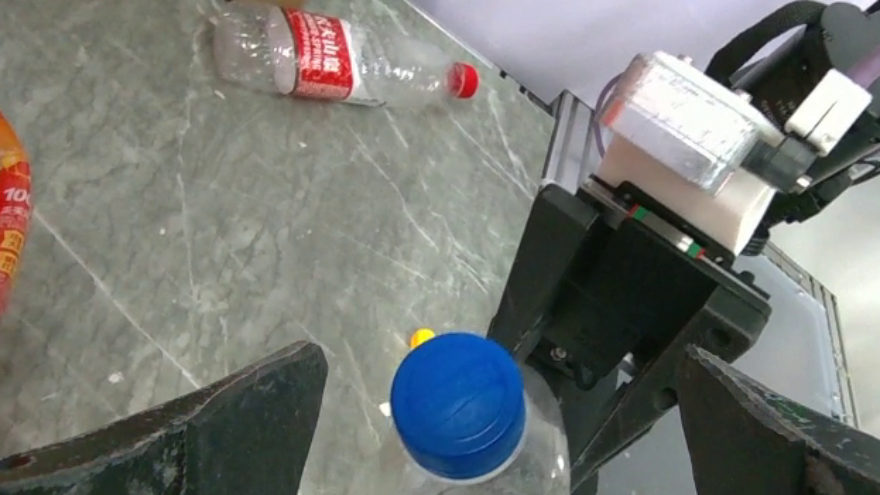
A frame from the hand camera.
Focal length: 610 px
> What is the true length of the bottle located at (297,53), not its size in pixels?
It measures roughly 22.8 cm.
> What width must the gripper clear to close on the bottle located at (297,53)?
Just about 6.3 cm.
